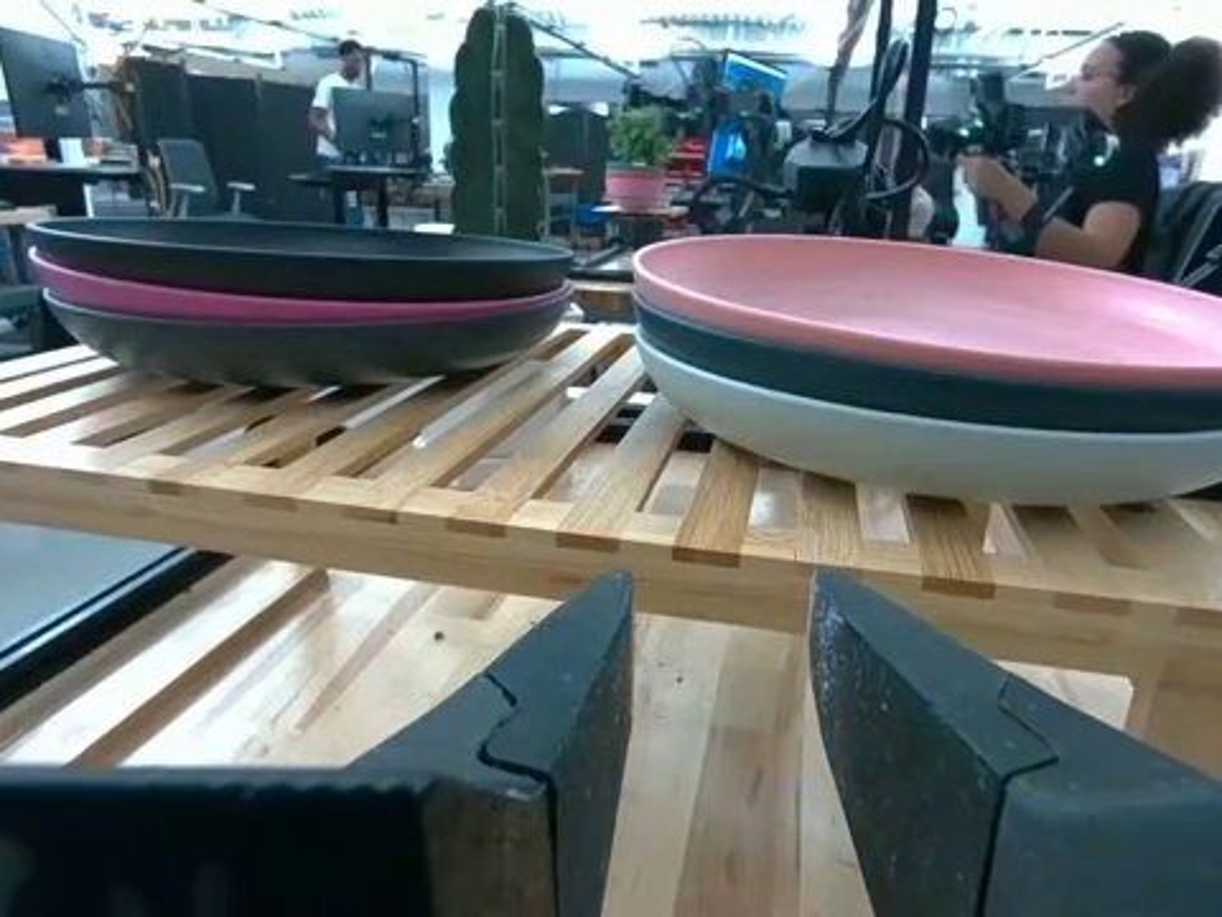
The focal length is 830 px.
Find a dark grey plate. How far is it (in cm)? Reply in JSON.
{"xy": [202, 352], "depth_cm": 22.5}
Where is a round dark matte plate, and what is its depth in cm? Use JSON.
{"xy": [258, 258], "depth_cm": 21.8}
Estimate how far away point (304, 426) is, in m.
0.25
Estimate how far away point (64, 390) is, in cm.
27.3
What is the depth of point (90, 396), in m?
0.26
